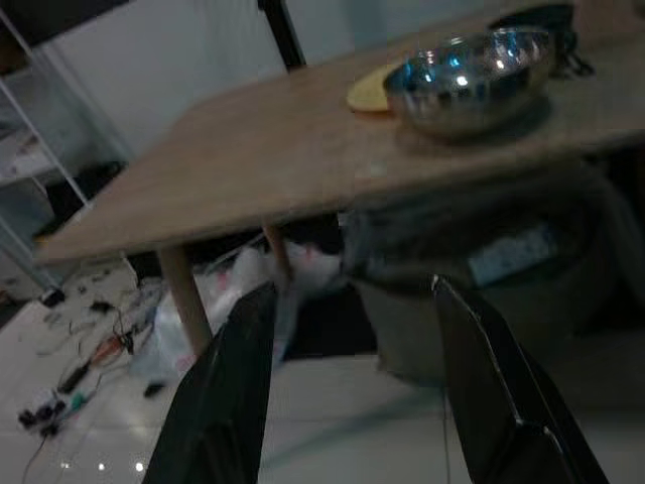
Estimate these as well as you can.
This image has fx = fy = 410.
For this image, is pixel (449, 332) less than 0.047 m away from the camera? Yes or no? no
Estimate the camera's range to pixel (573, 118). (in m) roughly 0.417 m
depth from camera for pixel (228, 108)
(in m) roughly 0.900 m
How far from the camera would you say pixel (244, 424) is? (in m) roughly 0.074 m
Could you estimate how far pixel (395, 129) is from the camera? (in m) roughly 0.533 m
